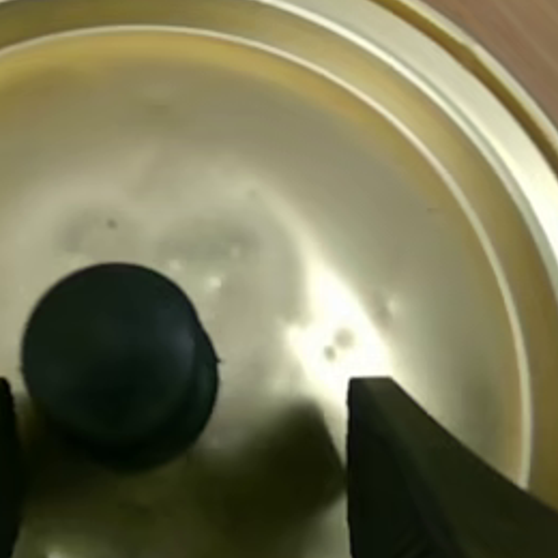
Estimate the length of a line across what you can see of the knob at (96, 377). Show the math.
Actual size ~ 2.2 cm
Endpoints: (38, 406), (203, 327)
Size in the image = sqrt((203 - 38)**2 + (406 - 327)**2) = 183 px
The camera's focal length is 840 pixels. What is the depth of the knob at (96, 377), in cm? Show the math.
Distance = focal length * actual size / size in the image = 840 * 2.2 / 183 = 10.1 cm
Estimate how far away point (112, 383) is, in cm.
10.1
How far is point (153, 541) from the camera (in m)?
0.12
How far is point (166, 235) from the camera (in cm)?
13.2
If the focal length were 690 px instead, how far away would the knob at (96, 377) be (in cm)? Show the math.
Distance = focal length * actual size / size in the image = 690 * 2.2 / 183 = 8.3 cm
